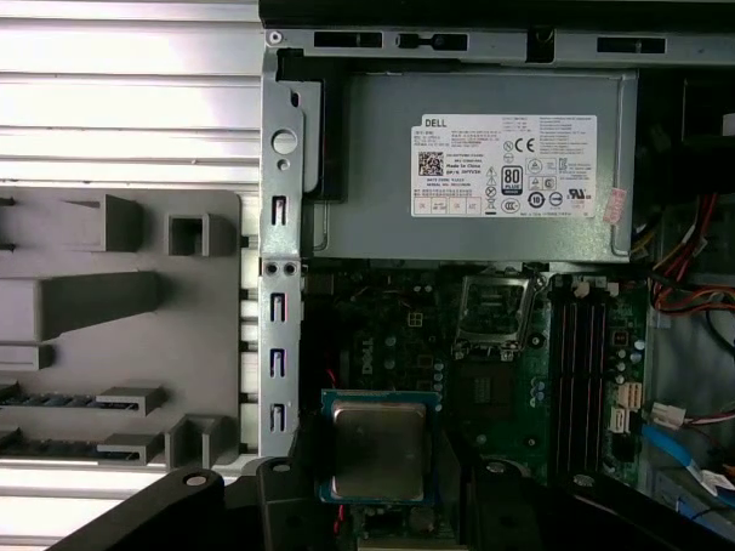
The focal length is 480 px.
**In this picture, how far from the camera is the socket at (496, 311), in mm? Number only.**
347

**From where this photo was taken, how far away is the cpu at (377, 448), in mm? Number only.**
152

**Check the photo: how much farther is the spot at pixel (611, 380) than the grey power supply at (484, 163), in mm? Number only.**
145

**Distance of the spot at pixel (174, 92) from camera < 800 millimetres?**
yes

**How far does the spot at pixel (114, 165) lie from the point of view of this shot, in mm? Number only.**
358

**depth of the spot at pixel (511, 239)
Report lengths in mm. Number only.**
204

